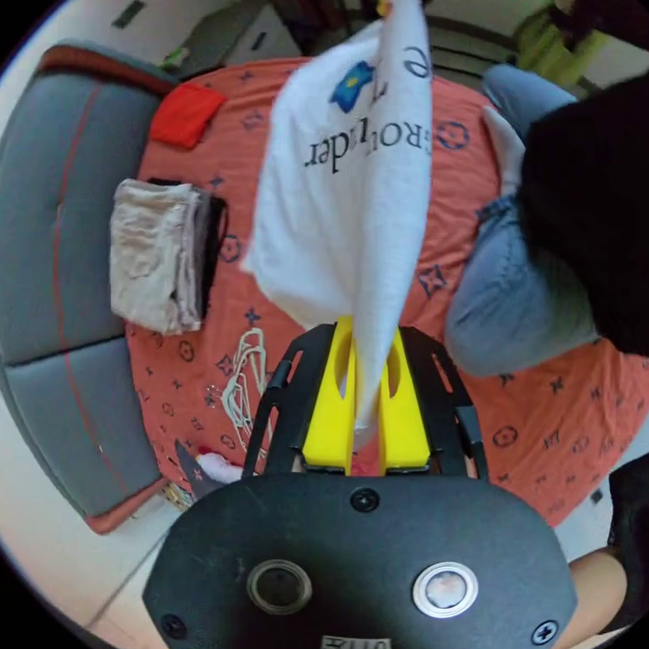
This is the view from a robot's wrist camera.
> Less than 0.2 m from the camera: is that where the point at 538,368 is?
No
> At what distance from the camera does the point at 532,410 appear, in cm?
Approximately 40.4 cm.
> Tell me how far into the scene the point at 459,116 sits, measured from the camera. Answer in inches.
Close to 12.0 in.
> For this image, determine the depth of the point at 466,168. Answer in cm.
About 33.9 cm from the camera.
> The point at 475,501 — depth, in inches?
Looks like 1.6 in.
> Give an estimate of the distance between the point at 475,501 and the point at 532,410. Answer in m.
Somewhere around 0.614 m.
